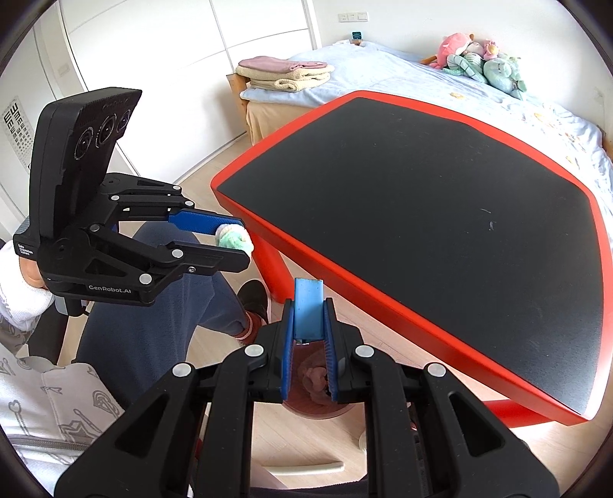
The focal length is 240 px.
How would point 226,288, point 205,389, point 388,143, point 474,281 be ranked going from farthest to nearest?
point 226,288 > point 388,143 > point 474,281 > point 205,389

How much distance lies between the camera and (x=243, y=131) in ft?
4.926

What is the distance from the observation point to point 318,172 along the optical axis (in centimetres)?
33.7

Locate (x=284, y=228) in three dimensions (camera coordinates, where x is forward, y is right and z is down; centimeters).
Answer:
(28.3, -2.6, -2.3)

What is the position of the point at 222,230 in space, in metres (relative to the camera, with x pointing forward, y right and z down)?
(0.165, -0.062, -0.013)

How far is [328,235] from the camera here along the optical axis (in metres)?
0.264

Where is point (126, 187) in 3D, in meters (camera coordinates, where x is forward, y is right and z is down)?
(0.143, -0.143, -0.048)

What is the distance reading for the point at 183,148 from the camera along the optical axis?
124.9 cm

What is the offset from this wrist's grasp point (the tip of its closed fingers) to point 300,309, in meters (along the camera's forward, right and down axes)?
(-0.017, -0.004, -0.007)

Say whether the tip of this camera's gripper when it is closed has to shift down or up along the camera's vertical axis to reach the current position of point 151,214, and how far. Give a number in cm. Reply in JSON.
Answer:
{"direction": "up", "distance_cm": 6.2}

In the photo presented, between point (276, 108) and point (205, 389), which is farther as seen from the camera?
point (276, 108)

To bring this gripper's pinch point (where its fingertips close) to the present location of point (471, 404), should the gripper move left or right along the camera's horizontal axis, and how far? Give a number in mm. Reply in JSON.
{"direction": "right", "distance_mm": 48}

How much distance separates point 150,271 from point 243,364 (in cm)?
7.8

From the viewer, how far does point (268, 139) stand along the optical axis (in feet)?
1.427

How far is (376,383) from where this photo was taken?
0.062 m

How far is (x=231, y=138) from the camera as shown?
1467mm

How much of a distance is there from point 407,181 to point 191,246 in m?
0.279

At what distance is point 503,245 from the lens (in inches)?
8.23

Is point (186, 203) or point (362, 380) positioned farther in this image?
point (186, 203)

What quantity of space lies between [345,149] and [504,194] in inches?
10.62

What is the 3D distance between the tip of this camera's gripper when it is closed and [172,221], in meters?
0.121

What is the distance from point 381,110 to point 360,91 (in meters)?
0.160

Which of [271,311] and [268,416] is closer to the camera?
[268,416]

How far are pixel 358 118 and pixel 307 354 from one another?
58.2 centimetres

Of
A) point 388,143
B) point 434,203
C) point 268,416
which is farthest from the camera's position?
point 268,416

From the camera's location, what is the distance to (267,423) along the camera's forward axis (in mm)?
518

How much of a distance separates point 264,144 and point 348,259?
1.010 ft
